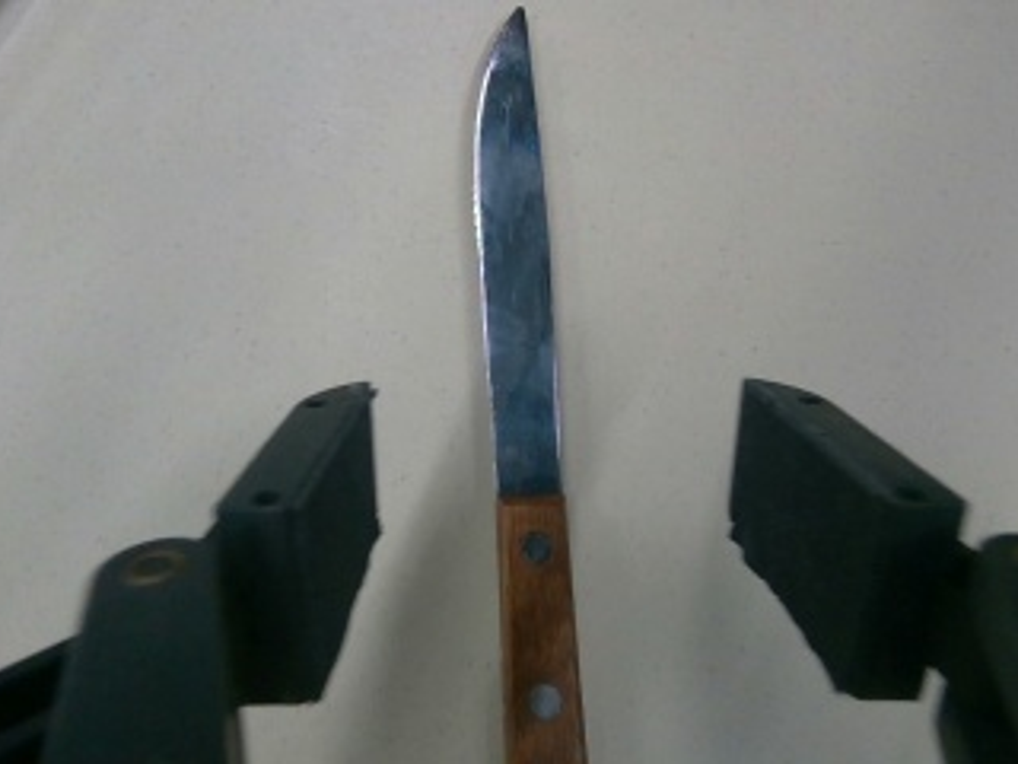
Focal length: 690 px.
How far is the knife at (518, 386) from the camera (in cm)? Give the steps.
Actual size ~ 1.3 cm
Edge pixels: (490, 388), (553, 385)
Size in pixels = sqrt((553 - 490)**2 + (388 - 385)**2) = 63 px
Distance from the camera = focal length * actual size / size in pixels = 690 * 1.3 / 63 = 14.2 cm
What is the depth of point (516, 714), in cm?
13.3
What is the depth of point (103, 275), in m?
0.15
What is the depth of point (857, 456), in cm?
7.8
